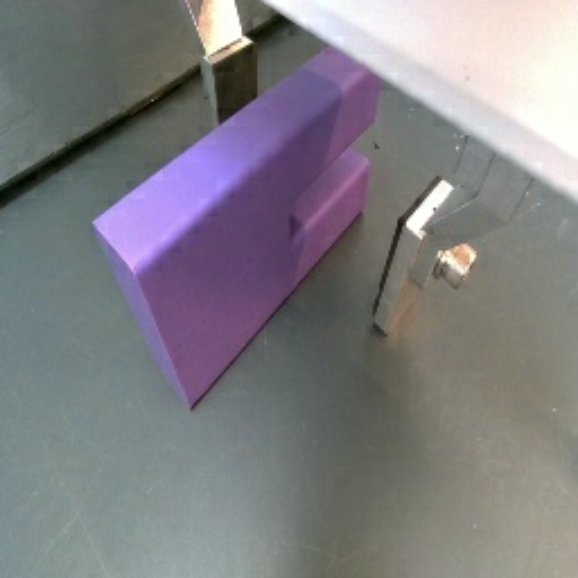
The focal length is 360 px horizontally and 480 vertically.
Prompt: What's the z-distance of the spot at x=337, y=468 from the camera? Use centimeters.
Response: 10.6

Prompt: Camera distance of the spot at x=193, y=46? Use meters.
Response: 0.222

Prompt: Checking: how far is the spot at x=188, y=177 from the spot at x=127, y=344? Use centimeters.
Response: 6.3

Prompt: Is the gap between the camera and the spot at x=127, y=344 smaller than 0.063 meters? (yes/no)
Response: No

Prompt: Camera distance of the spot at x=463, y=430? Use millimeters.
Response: 110

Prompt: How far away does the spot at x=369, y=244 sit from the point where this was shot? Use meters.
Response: 0.151

